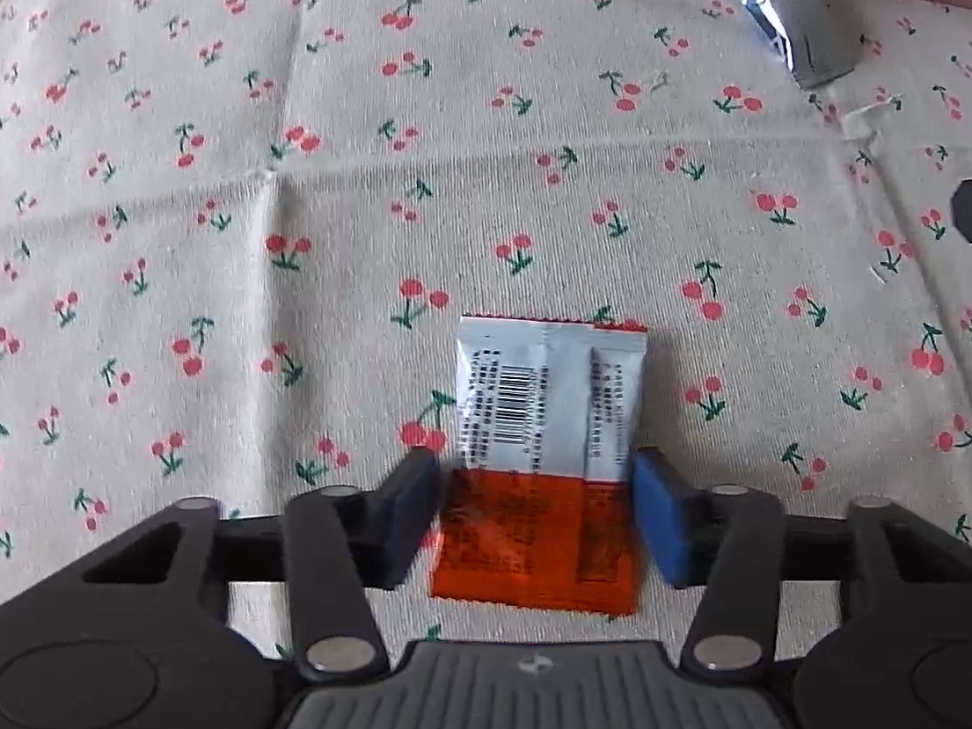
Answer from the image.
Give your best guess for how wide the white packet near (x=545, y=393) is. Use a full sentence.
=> The real width of the white packet near (x=545, y=393) is roughly 0.043 m.
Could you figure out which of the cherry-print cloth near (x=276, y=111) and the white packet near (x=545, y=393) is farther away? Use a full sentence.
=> Between the white packet near (x=545, y=393) and the cherry-print cloth near (x=276, y=111), the one that lies farther from the camera is the cherry-print cloth.
